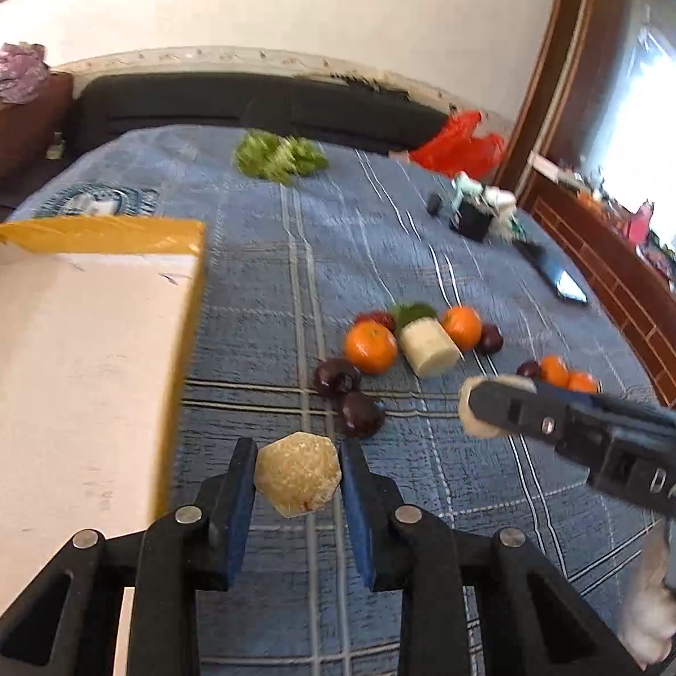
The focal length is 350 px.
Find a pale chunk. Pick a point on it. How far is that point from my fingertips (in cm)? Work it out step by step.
Where the fingertips would meet: at (297, 447), depth ≈ 13.1 cm
Pale chunk: at (298, 472), depth ≈ 11.2 cm
Forward = object depth − fingertip depth = 11.2 − 13.1 = -1.9 cm
Right of the fingertips ≈ 0.0 cm
Down from the fingertips ≈ 0.4 cm
Total distance = √(forward² + right² + down²) = √((-1.9)² + 0.0² + 0.4²) = 1.9 cm
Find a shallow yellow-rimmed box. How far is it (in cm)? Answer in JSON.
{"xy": [18, 419], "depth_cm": 15.8}
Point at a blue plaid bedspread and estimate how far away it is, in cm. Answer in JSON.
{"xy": [339, 243], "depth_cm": 35.0}
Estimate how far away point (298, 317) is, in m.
0.265
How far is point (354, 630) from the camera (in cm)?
12.6
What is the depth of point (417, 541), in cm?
6.8
